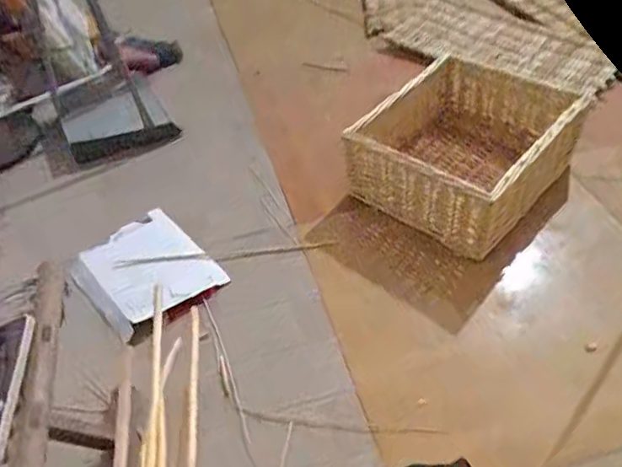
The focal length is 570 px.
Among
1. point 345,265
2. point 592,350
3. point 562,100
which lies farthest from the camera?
point 562,100

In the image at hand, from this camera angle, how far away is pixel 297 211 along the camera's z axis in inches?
57.19

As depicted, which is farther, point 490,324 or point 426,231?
point 426,231

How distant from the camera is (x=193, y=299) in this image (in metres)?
1.040

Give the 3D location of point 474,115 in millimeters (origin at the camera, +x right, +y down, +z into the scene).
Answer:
(409, -295, 1420)

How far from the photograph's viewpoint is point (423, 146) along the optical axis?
55.00 inches

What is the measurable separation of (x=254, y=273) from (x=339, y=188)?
405 millimetres

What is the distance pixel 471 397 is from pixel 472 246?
288 millimetres

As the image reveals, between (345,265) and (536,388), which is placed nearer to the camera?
(536,388)

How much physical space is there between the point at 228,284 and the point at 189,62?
126.7 cm

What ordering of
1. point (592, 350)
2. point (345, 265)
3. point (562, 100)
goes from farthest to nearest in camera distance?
1. point (562, 100)
2. point (345, 265)
3. point (592, 350)

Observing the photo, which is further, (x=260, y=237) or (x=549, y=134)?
(x=260, y=237)

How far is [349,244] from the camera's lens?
3.890 feet

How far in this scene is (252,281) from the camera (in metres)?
1.155

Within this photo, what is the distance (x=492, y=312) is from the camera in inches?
39.69

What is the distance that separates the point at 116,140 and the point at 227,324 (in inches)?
25.89

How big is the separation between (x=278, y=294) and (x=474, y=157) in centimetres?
60.2

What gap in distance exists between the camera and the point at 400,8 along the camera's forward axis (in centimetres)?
200.4

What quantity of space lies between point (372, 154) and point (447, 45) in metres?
0.997

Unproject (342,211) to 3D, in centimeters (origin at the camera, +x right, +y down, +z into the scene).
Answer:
(6.7, -4.8, 120.9)

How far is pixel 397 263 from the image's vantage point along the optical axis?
1144mm

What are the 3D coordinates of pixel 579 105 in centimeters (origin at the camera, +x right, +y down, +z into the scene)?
(57.6, -27.4, 121.6)

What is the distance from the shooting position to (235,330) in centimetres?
108.2
